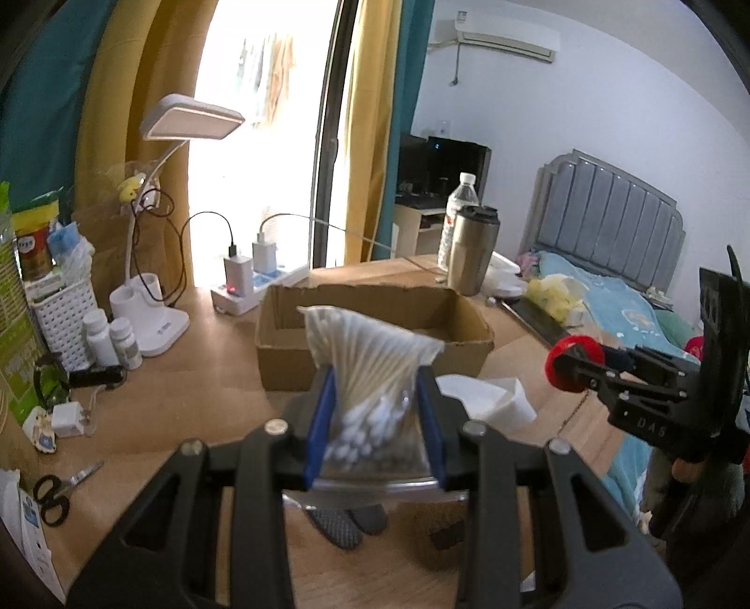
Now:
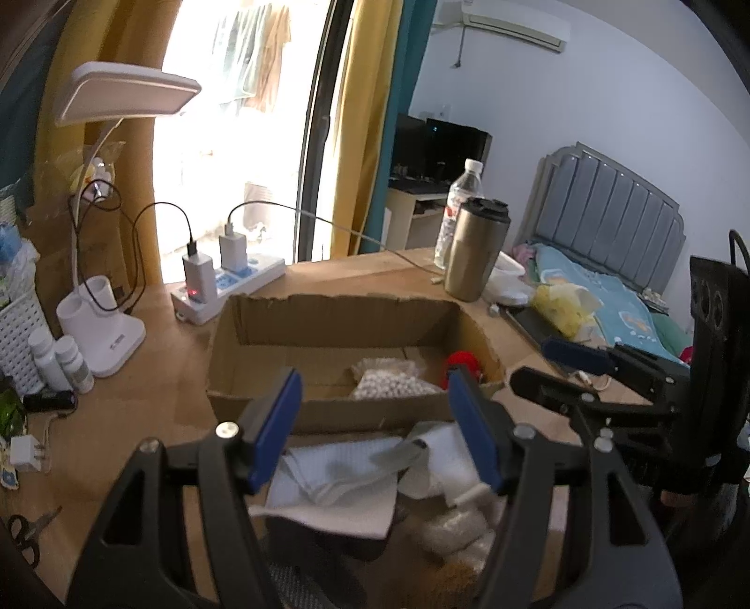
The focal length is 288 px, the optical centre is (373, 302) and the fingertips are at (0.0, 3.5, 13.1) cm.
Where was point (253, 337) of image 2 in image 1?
[287, 322]
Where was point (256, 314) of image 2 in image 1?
[291, 301]
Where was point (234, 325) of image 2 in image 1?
[272, 310]
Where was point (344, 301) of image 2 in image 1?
[362, 289]
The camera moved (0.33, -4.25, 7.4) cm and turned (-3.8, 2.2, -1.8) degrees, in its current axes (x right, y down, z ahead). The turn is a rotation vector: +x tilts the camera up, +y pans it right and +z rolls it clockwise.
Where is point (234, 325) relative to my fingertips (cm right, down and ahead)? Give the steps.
Match in image 1: (272, 310)
Lens distortion: small
Corrected for the turn = (272, 310) rotated by (3.8, -2.2, 1.8) degrees = (259, 287)
Disparity in y = 287 - 325 = -38 px
Pixels from centre = 287 - 302 = -15 px
Depth = (focal length × move down - pixels from centre × move ahead) / disparity = (288 × (-4.25) - (-15) × 7.4) / (-38) = (-1224 - (-111)) / (-38) = -1113 / (-38) = 29.3 cm
Right of the camera ≈ -15.5 cm
Down from the camera ≈ 2.6 cm
From the fingertips = (right, down, depth) - fingertips = (-15.5, 2.6, 29.3) - (0.0, 3.5, 13.1) = (-15.5, -0.9, 16.2) cm
Between the fingers? no
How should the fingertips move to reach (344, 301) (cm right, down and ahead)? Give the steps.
Match in image 1: (362, 289)
Lens distortion: small
Corrected for the turn = (362, 289) rotated by (3.8, -2.2, 1.8) degrees = (352, 269)
Disparity in y = 269 - 301 = -32 px
Pixels from centre = 269 - 302 = -33 px
Depth = (focal length × move down - pixels from centre × move ahead) / disparity = (288 × (-4.25) - (-33) × 7.4) / (-32) = (-1224 - (-244.2)) / (-32) = -979.8 / (-32) = 30.6 cm
Right of the camera = (x - centre x) × depth / focal length = (344 - 373) × 30.6 / 288 = -3.1 cm
Down from the camera = (y - centre y) × depth / focal length = (301 - 302) × 30.6 / 288 = -0.1 cm
From the fingertips = (right, down, depth) - fingertips = (-3.1, -0.1, 30.6) - (0.0, 3.5, 13.1) = (-3.1, -3.6, 17.5) cm
Between the fingers? no
